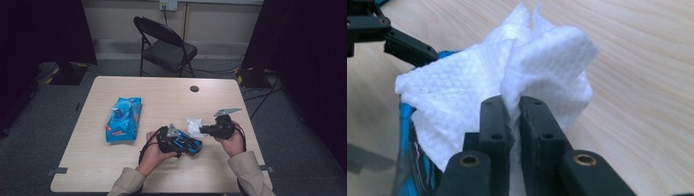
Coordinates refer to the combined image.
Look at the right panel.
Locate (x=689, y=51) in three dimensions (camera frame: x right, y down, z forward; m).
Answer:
(0.119, -0.033, 0.203)

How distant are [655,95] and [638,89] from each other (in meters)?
0.011

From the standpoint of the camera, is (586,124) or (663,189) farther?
(586,124)

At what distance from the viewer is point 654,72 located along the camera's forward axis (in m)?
0.199

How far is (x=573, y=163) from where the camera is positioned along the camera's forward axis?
0.217 ft

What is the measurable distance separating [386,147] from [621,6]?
8.92 inches

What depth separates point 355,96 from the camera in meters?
0.232

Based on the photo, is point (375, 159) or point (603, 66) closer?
point (375, 159)

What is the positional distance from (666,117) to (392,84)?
0.714 feet

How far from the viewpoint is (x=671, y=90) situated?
19.0 cm

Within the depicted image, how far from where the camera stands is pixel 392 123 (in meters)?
0.210

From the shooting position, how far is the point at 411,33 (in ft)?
0.870

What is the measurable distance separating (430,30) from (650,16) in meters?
0.198

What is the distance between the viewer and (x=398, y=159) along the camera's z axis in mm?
164

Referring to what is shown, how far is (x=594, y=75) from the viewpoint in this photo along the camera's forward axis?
0.672 ft

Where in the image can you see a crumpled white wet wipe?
(504, 85)

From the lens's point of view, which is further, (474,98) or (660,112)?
(660,112)

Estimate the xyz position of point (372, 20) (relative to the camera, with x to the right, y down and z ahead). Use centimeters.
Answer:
(-10.4, -5.5, 17.4)
